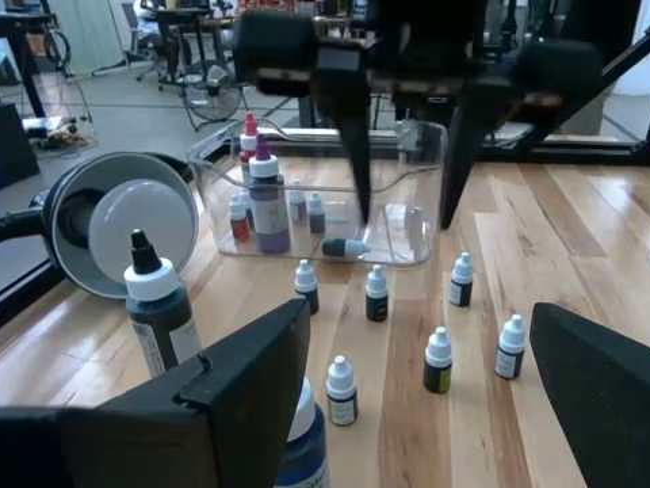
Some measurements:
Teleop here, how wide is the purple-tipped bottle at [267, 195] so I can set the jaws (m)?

around 0.032 meters

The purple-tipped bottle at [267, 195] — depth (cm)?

around 43.1 centimeters

